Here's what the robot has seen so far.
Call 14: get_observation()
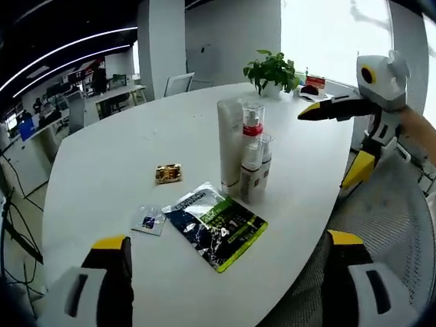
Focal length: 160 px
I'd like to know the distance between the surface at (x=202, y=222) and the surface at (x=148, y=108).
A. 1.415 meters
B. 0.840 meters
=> B
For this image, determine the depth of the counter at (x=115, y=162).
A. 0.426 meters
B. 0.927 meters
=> A
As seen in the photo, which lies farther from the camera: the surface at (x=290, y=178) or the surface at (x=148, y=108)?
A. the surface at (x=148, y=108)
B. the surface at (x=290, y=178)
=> A
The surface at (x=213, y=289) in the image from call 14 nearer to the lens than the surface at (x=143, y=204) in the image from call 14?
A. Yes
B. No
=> A
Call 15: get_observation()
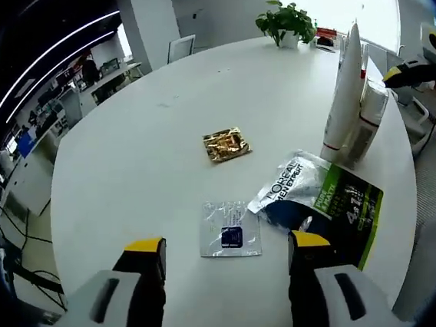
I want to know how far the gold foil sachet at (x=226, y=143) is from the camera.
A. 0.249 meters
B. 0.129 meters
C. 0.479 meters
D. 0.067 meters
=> A
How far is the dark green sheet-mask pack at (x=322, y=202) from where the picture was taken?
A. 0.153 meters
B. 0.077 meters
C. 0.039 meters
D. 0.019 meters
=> A
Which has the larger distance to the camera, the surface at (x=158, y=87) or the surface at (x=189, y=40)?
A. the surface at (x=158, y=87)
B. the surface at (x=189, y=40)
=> B
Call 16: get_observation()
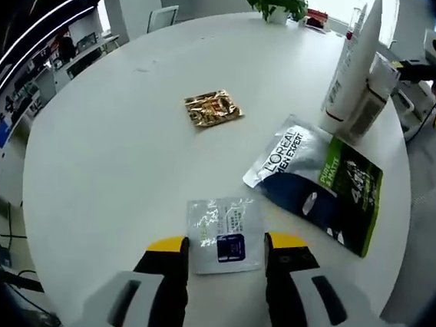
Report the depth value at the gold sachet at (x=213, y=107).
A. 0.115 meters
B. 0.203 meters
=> B
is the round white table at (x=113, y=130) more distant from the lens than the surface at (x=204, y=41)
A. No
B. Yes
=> A
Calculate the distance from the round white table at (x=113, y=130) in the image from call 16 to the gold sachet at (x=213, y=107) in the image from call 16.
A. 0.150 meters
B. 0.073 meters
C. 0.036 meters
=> A
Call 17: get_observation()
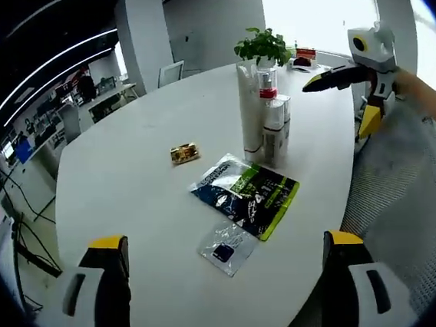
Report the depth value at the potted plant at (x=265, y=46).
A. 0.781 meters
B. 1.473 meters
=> A
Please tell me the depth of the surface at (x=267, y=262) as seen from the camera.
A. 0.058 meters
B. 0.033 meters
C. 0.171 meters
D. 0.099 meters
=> C
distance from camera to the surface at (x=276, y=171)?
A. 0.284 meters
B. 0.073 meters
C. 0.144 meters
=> A
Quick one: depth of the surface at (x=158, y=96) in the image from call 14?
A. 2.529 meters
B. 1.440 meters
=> A
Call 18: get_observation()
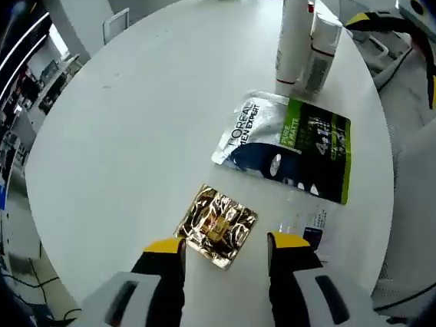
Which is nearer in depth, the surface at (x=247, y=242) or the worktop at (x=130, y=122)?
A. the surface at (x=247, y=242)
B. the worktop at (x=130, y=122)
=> A
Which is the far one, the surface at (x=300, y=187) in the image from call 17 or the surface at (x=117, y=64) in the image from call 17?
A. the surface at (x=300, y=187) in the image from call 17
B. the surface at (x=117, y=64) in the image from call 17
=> B
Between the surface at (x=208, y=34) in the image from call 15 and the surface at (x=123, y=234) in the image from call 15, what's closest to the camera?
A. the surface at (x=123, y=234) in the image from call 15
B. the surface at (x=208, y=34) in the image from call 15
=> A
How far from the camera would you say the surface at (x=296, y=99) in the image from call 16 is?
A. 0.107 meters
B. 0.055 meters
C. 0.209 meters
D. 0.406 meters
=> C
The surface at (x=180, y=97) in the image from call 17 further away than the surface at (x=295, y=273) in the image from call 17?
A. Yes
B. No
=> A
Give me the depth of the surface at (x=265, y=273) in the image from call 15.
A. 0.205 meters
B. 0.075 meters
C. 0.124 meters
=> C
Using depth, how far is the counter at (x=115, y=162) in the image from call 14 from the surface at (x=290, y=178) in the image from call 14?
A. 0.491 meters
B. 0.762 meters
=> A
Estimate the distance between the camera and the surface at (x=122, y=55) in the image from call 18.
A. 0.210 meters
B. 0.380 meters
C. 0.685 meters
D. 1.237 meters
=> B
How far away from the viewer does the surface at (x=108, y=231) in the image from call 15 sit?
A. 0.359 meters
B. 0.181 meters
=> B
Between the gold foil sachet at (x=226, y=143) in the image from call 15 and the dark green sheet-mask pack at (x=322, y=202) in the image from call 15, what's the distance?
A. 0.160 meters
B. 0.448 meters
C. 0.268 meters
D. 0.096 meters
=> A
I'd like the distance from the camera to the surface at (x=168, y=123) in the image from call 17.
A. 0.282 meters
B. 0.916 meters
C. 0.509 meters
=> C
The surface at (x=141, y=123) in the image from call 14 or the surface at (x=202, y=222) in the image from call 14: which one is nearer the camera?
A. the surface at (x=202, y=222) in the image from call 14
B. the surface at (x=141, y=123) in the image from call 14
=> A
